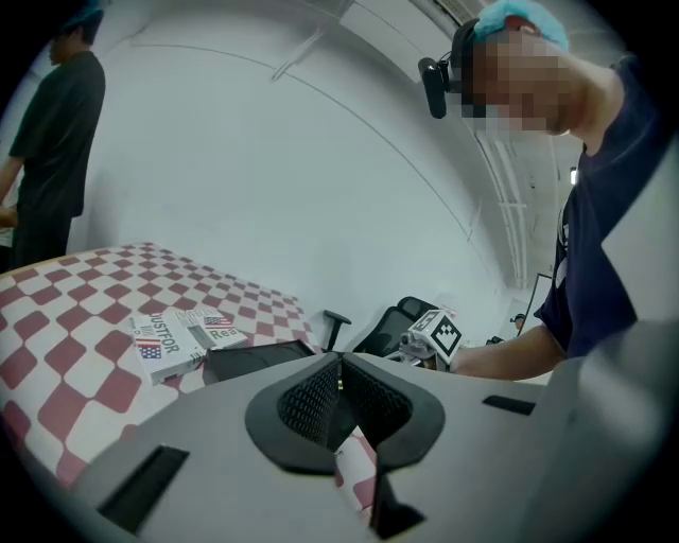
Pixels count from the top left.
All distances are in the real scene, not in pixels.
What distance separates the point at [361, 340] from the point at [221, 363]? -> Roughly 126 centimetres.
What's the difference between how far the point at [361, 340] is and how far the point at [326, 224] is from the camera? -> Roughly 33 centimetres.
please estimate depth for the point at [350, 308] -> Roughly 121 centimetres.
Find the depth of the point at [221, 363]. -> Roughly 23 centimetres.
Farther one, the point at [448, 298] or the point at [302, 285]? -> The point at [448, 298].
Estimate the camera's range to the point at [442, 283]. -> Roughly 165 centimetres.
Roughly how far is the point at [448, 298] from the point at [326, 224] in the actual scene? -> Roughly 155 centimetres.
